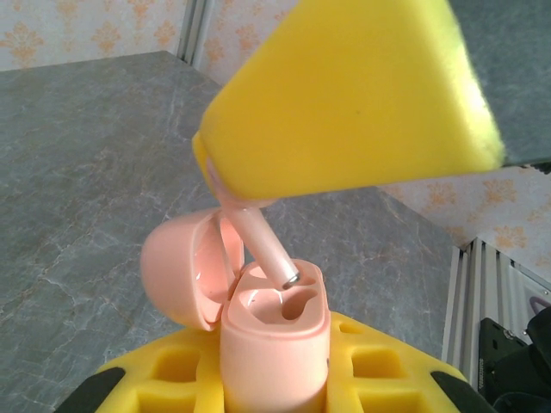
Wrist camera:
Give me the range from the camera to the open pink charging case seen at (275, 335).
0.054 meters
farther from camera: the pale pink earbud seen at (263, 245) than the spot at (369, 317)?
no
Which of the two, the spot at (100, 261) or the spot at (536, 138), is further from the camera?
the spot at (100, 261)
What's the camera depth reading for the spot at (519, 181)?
0.576 meters
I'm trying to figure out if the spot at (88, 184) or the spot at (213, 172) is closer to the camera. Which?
the spot at (213, 172)
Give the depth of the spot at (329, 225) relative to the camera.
0.506 meters
